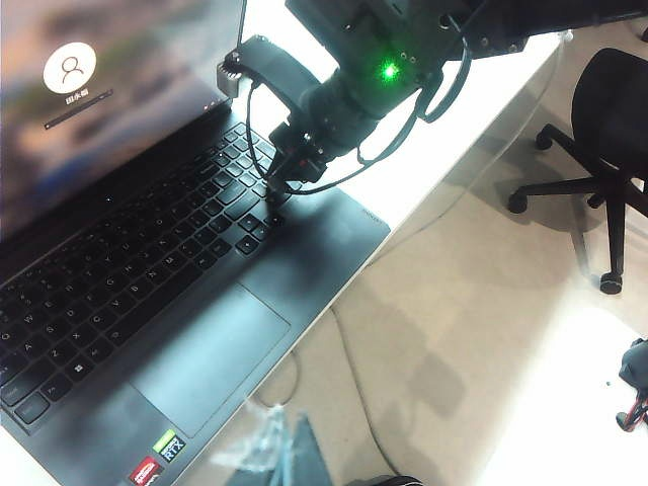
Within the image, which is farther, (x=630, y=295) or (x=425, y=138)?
(x=630, y=295)

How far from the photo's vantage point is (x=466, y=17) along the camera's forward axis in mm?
273

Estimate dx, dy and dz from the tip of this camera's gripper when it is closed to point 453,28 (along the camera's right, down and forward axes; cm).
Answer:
(8.2, -16.9, 18.5)

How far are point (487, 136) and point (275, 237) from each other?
1.553 meters

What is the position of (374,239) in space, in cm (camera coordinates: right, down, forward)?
(4.4, -0.5, 48.6)

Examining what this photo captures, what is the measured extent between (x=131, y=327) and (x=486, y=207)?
4.673 feet

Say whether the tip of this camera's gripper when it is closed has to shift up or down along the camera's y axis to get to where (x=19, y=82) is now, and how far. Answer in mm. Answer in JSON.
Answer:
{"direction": "up", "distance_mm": 139}

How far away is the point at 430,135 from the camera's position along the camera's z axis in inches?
23.75

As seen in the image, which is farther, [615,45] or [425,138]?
[615,45]

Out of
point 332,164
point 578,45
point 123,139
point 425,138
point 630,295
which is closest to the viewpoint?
point 123,139

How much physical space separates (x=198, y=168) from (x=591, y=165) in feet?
5.197

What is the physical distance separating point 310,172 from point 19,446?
0.309 metres

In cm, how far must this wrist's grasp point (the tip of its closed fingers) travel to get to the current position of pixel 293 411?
109.3

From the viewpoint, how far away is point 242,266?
0.435 m

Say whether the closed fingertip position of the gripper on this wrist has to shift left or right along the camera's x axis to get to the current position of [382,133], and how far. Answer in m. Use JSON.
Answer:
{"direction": "right", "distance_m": 0.073}

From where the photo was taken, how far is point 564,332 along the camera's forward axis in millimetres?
1395

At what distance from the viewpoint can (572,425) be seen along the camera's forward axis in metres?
1.244

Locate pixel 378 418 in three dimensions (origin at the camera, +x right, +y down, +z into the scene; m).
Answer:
(0.114, 0.436, 1.152)

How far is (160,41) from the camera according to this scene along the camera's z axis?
0.366 m

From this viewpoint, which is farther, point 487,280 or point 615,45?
point 615,45

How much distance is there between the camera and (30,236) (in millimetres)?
399

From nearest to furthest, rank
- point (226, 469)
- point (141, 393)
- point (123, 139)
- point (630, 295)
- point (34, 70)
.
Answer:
point (34, 70) < point (141, 393) < point (123, 139) < point (226, 469) < point (630, 295)

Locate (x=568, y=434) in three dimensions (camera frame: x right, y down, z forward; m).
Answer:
(0.627, 0.507, 1.228)

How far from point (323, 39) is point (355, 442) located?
1.005 metres

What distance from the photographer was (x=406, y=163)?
56.6cm

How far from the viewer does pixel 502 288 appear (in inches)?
56.68

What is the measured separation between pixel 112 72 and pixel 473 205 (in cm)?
141.2
